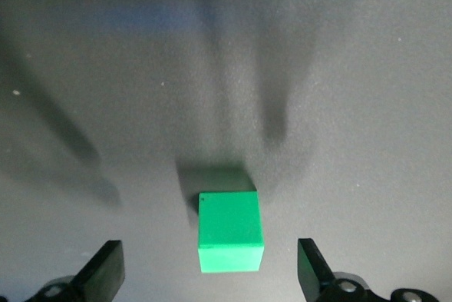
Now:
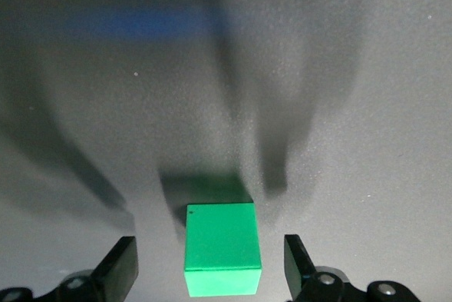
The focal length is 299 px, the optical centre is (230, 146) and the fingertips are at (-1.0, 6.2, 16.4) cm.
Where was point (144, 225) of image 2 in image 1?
[160, 211]
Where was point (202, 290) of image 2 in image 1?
[213, 267]
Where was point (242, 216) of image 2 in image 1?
[247, 203]
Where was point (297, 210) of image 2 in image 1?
[295, 198]
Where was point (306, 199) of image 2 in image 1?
[302, 188]
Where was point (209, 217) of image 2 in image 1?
[218, 204]
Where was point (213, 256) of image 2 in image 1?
[223, 236]
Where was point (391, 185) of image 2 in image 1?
[377, 176]
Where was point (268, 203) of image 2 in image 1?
[269, 191]
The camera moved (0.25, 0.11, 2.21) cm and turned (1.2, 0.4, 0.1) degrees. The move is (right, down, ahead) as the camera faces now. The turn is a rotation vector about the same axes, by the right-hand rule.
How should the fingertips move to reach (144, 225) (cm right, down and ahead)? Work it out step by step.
Match in image 1: (160, 211)
Lens distortion: small
With the camera's turn undone = (160, 211) rotated by (-1.2, -0.4, -0.1) degrees = (158, 218)
Parallax in x = 158 - 144 = 14 px
Pixels from centre = 158 - 230 = -72 px
Depth = (focal length * move right - pixels from centre * move ahead) / parallax = (299 * 0.25 - (-72) * 2.21) / 14 = (74.75 - (-159.12)) / 14 = 233.87 / 14 = 16.7 cm
Right of the camera = (x - centre x) * depth / focal length = (144 - 230) * 16.7 / 299 = -4.8 cm
Down from the camera = (y - centre y) * depth / focal length = (225 - 146) * 16.7 / 299 = 4.4 cm
From the fingertips = (right, down, depth) - fingertips = (-4.8, 4.4, 16.7) - (-1.0, 6.2, 16.4) = (-3.8, -1.8, 0.3) cm
Between the fingers? no
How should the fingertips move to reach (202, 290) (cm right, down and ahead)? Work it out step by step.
Match in image 1: (213, 267)
Lens distortion: small
With the camera's turn undone = (213, 267) rotated by (-1.2, -0.4, -0.1) degrees = (211, 274)
Parallax in y = 274 - 290 = -16 px
Pixels from centre = 274 - 146 = 128 px
Depth = (focal length * move down - pixels from centre * move ahead) / parallax = (299 * 0.11 - 128 * 2.21) / (-16) = (32.89 - 282.88) / (-16) = -249.99 / (-16) = 15.6 cm
Right of the camera = (x - centre x) * depth / focal length = (202 - 230) * 15.6 / 299 = -1.5 cm
Down from the camera = (y - centre y) * depth / focal length = (290 - 146) * 15.6 / 299 = 7.5 cm
From the fingertips = (right, down, depth) - fingertips = (-1.5, 7.5, 15.6) - (-1.0, 6.2, 16.4) = (-0.5, 1.3, -0.8) cm
Between the fingers? maybe
